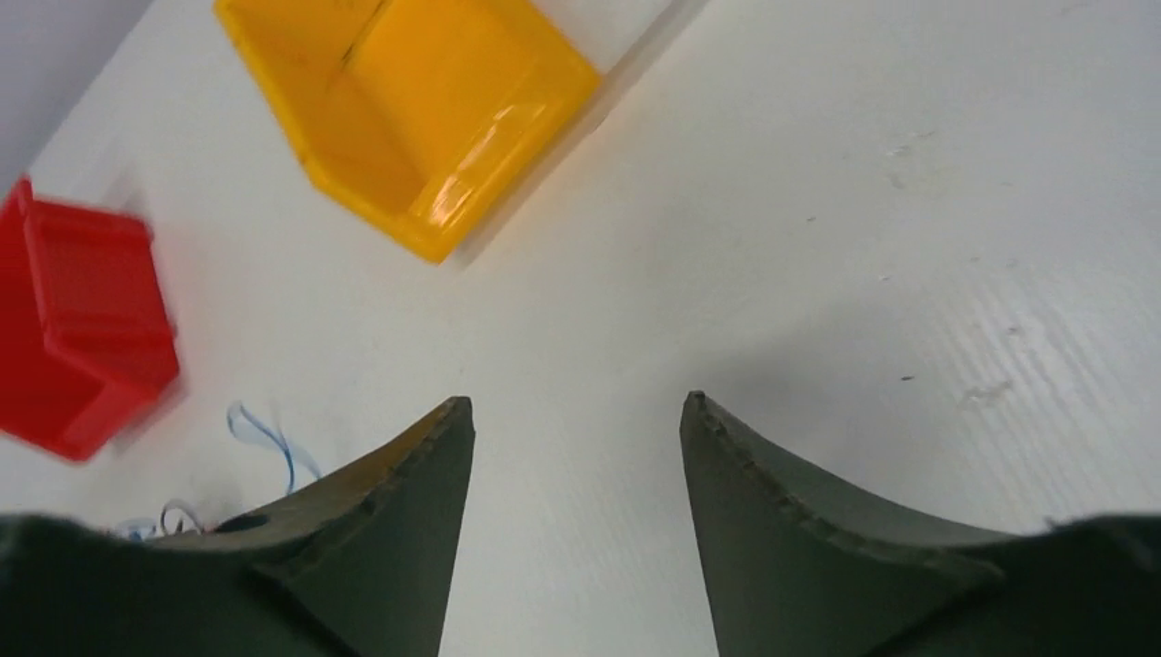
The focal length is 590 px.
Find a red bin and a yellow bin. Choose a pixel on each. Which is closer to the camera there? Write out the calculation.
Red bin: at (86, 329), depth ≈ 40.1 cm
Yellow bin: at (425, 89), depth ≈ 34.1 cm
Depths: 34.1 < 40.1
Closer: yellow bin
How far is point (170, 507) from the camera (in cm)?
44.3
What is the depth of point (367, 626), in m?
0.076
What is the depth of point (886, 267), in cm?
22.7
